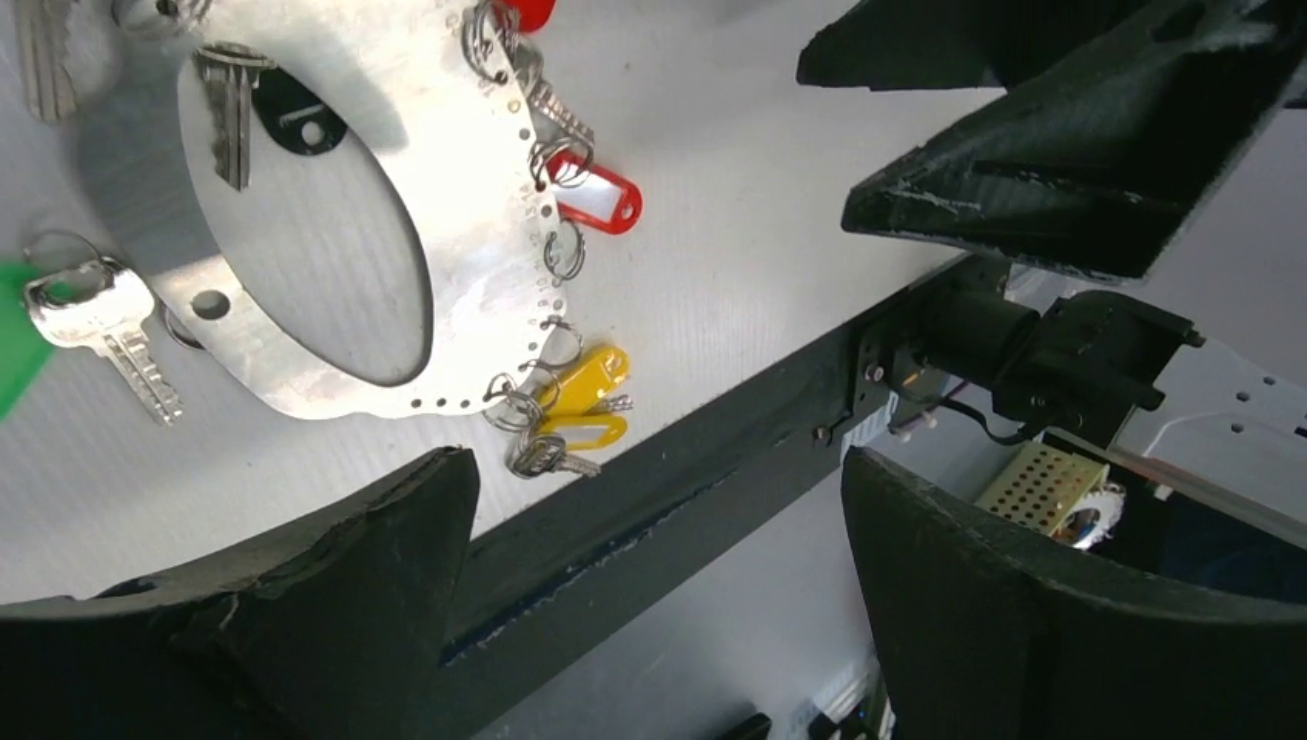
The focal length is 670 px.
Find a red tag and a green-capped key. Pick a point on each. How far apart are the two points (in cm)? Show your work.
Red tag: pixel (601, 201), depth ≈ 25.9 cm
Green-capped key: pixel (34, 346), depth ≈ 16.4 cm
Difference in the image plane ≈ 14.5 cm
Depth difference = 25.9 - 16.4 = 9.5 cm
Distance = √(difference in the image plane² + depth difference²) = √(14.5² + 9.5²) = 17.3 cm
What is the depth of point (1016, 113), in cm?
16.2
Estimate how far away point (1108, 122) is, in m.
0.165
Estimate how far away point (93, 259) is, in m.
0.166
